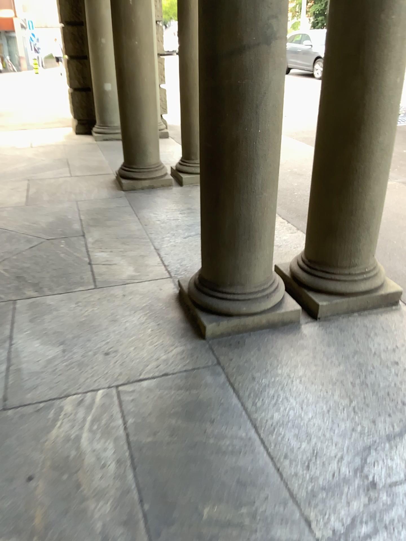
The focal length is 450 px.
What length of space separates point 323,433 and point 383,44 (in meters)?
1.78

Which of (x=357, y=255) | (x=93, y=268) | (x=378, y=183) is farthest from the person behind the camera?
(x=93, y=268)

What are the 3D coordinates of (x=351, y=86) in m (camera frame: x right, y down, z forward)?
(0.73, -0.88, 2.23)

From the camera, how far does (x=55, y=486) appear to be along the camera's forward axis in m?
1.63

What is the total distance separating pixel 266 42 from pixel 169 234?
208 cm

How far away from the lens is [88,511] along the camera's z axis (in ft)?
5.06

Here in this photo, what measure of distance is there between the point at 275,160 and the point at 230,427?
125 cm

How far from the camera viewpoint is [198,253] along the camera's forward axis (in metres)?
3.34

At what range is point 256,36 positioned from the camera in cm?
190

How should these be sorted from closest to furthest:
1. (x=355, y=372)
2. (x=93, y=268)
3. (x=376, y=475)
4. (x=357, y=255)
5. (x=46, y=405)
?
(x=376, y=475) < (x=46, y=405) < (x=355, y=372) < (x=357, y=255) < (x=93, y=268)

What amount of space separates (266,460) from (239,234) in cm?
107

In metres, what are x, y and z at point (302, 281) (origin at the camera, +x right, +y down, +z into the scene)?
(0.60, 0.10, 2.73)

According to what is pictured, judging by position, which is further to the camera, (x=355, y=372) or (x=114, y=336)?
(x=114, y=336)

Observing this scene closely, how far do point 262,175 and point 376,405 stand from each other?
118 centimetres

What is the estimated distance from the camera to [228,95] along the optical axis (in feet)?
6.70

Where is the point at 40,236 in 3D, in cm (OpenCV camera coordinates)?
(-135, -23, 378)

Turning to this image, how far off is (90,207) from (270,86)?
9.18ft

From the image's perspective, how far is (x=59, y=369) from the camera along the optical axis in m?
2.21

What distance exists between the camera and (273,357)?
2311 millimetres

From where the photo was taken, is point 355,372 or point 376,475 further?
point 355,372

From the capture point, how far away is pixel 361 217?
251cm

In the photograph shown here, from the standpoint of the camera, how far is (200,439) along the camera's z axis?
181cm
